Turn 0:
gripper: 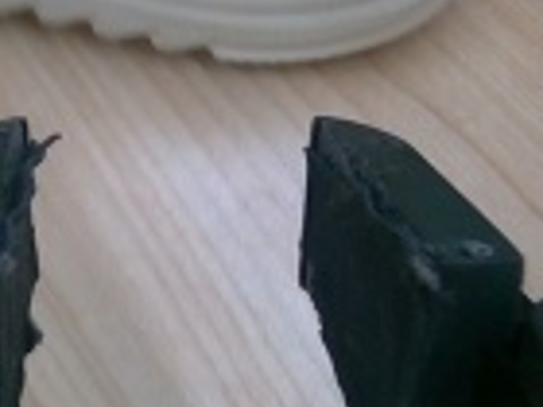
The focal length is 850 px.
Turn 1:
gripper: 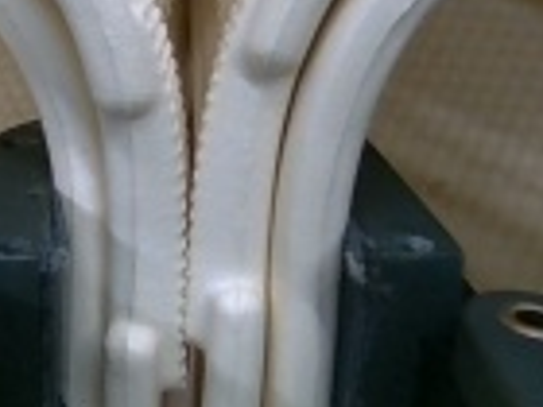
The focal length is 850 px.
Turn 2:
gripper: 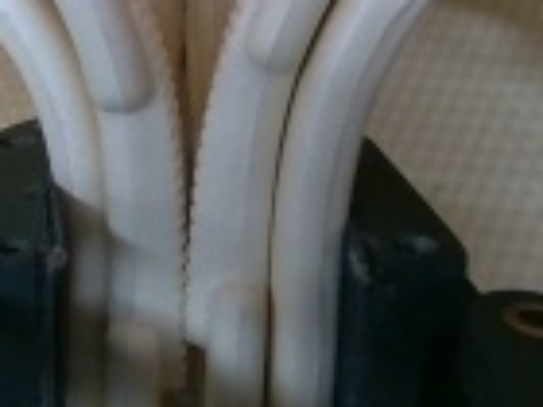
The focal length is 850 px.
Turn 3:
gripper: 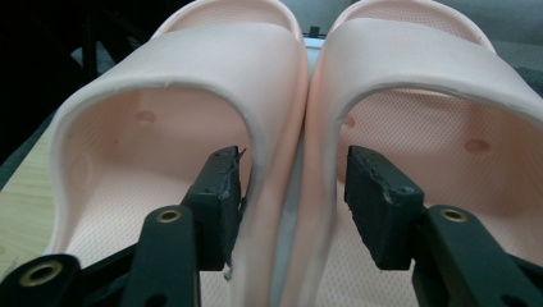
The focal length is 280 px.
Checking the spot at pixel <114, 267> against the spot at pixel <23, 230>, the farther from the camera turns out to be the spot at pixel <23, 230>.
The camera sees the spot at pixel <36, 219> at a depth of 0.33m.
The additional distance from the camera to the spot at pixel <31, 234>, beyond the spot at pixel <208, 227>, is 0.25m.
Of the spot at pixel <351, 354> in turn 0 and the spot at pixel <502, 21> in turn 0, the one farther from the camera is the spot at pixel <502, 21> in turn 0.
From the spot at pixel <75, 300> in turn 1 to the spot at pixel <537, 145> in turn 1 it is 0.12m.
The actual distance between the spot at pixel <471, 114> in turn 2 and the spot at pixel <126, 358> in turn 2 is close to 0.10m.
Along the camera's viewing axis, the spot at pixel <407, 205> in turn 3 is 0.07m out.
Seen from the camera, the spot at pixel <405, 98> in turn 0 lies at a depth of 0.21m.
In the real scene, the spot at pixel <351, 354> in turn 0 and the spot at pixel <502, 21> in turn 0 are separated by 0.15m, point to point.
